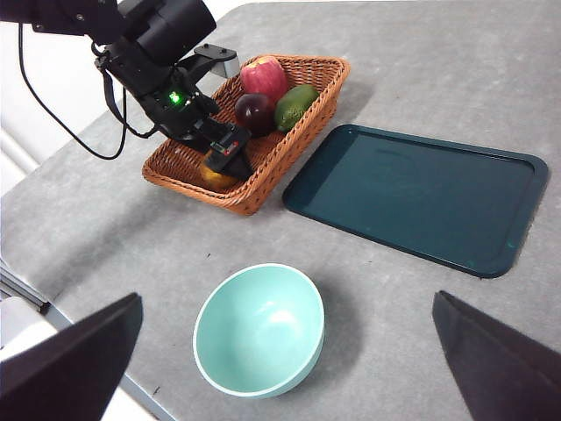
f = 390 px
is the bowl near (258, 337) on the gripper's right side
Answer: nope
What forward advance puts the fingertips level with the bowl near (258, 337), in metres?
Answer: around 0.209 m
